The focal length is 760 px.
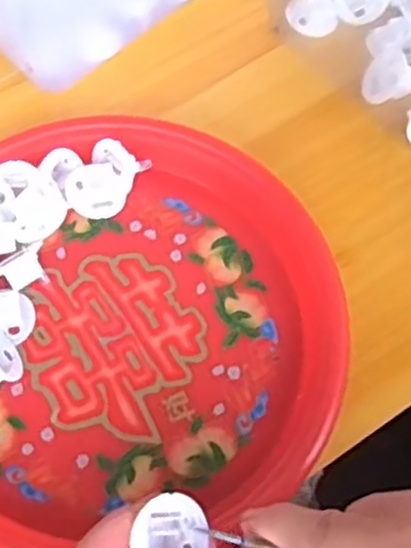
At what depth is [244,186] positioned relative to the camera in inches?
16.76

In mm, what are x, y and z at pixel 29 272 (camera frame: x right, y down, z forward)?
(-96, -1, 408)

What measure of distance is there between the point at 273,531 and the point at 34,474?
0.14 metres

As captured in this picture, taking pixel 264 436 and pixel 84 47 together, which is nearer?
pixel 264 436

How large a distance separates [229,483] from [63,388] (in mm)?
96

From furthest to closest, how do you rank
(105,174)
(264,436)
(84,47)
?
1. (84,47)
2. (105,174)
3. (264,436)

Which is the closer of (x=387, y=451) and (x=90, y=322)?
(x=90, y=322)

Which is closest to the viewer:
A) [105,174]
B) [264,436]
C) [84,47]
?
[264,436]

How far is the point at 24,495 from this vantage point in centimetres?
36.8

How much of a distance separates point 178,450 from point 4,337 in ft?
0.35

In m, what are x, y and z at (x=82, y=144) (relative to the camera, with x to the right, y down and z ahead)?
(-0.070, -0.074, 0.429)

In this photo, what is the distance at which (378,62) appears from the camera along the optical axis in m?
0.46

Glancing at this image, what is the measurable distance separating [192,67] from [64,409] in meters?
0.23

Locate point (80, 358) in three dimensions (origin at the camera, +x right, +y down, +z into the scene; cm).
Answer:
(-6.6, 4.4, 39.7)

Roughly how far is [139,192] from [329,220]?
10.7 cm

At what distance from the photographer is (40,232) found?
41.7 cm

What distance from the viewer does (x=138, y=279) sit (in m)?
0.41

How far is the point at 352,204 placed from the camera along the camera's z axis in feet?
1.42

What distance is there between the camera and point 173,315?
0.41 meters

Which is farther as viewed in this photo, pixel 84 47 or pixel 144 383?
pixel 84 47

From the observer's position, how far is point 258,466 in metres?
0.37

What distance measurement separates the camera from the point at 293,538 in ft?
0.90

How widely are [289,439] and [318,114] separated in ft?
0.63
